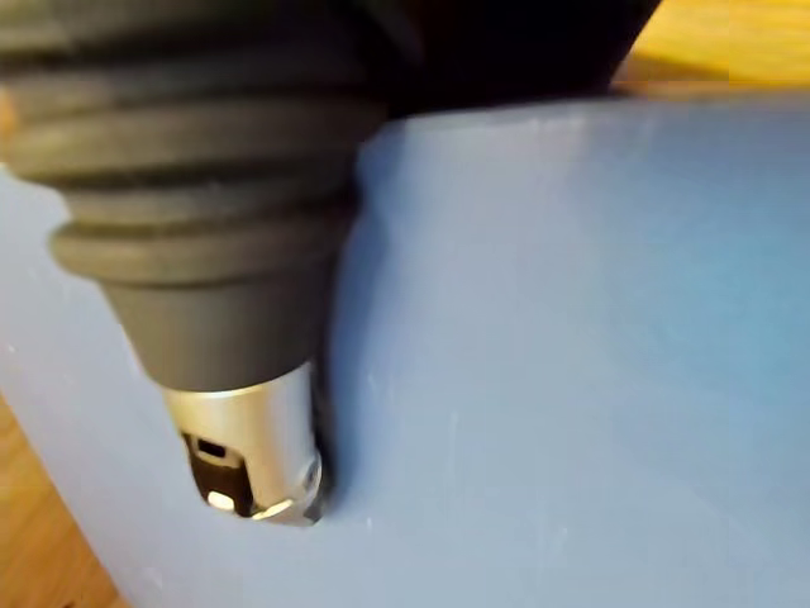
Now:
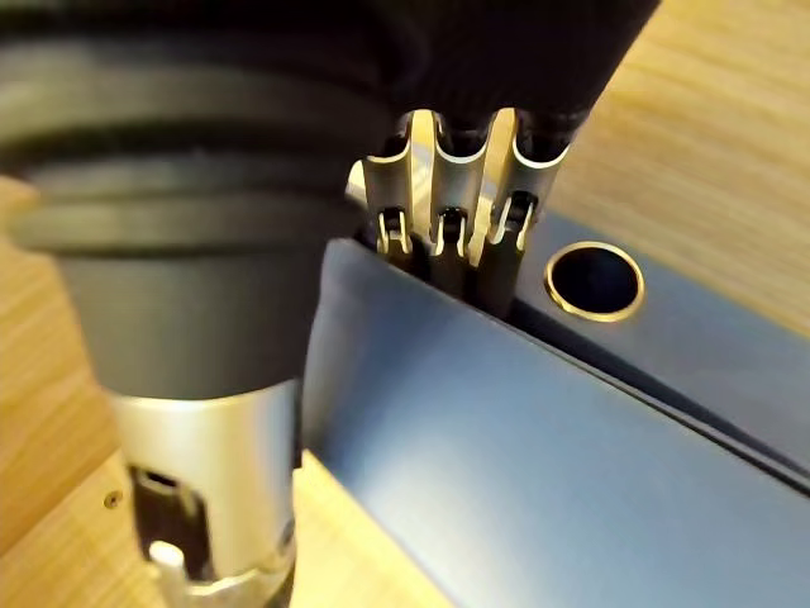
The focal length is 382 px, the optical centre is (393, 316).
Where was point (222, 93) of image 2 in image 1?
on the gripper
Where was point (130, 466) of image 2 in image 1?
on the gripper
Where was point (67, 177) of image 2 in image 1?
on the gripper
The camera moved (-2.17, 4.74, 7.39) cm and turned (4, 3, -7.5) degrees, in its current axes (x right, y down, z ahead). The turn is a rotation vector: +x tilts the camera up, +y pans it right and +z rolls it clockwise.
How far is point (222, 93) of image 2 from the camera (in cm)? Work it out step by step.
Same point in image 1: it moves with the camera, so can't triangulate
Depth ≈ 4.5 cm
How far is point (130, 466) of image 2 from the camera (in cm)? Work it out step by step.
Same point in image 1: it moves with the camera, so can't triangulate
Depth ≈ 6.3 cm
